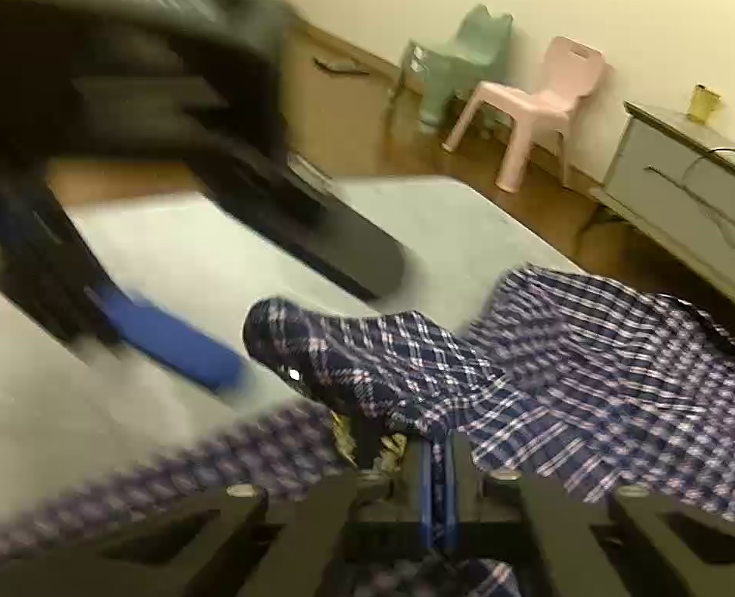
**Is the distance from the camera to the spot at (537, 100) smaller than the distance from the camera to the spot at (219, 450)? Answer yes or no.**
No.

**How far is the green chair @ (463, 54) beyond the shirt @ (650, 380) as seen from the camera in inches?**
Something like 69 inches.

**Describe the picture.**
A gripper holds part of a dark plaid cloth over a white table, with another blurry gripper nearby and two small chairs by the wall.

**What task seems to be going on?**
Handling or folding cloth

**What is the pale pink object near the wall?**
A small plastic chair

